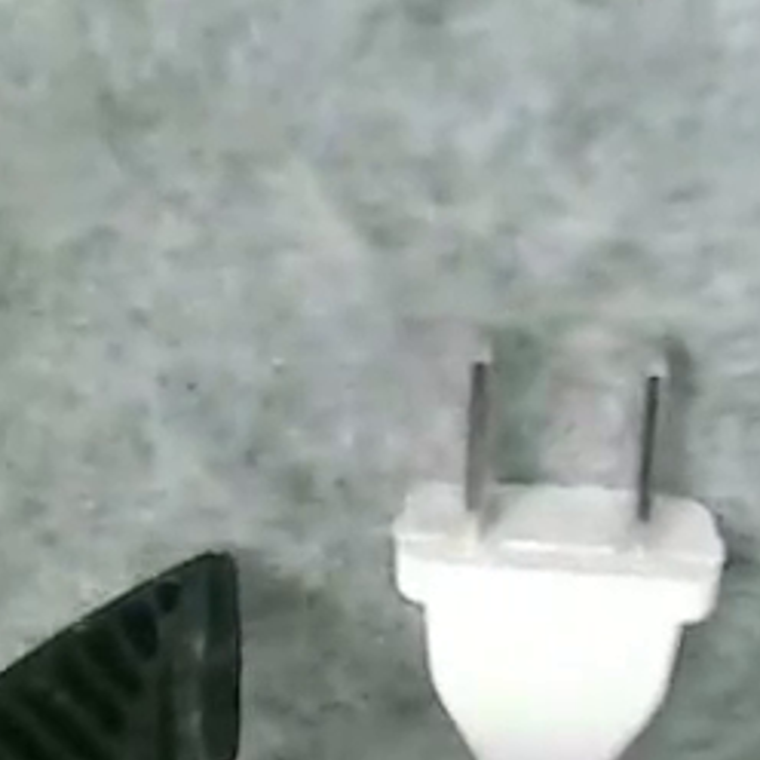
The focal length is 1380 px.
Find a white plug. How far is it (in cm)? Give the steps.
Location: (556, 592)
Endpoints: (396, 571), (668, 682)
Span in pixels = sqrt((668 - 396)^2 + (682 - 571)^2) = 294 px
Physical span: about 2.3 cm
Depth = focal length * physical span / span in pixels = 1380 * 2.3 / 294 = 10.8 cm
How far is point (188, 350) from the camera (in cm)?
10.9
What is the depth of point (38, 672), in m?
0.104
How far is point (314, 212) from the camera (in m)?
0.102
